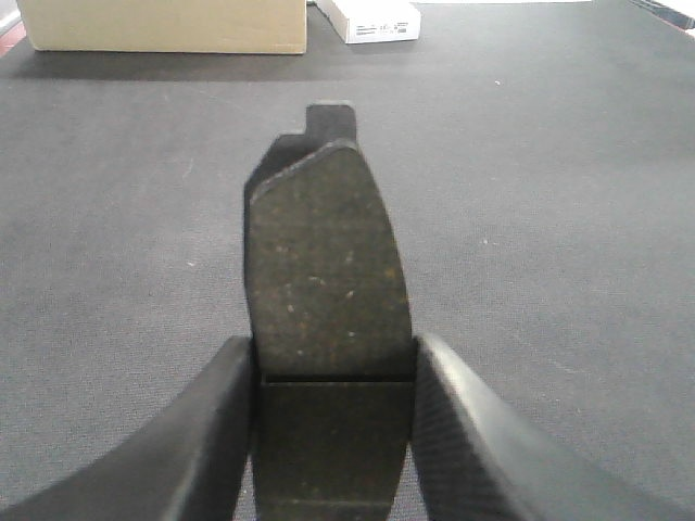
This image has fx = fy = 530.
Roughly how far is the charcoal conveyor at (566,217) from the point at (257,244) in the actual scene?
0.511 m
